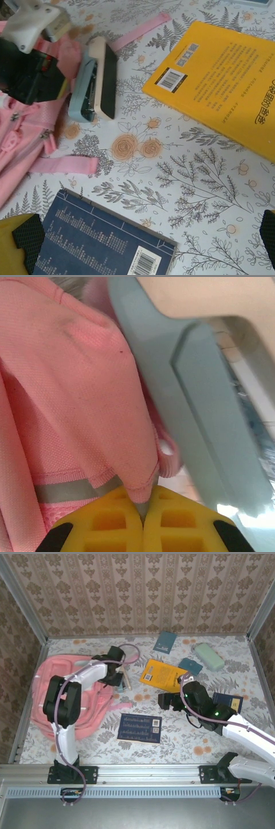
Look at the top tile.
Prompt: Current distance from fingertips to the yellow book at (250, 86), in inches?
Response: Around 9.7 inches.

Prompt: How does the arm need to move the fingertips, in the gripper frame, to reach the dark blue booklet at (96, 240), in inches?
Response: 2.5 inches left, then 6.3 inches down, then 4.9 inches forward.

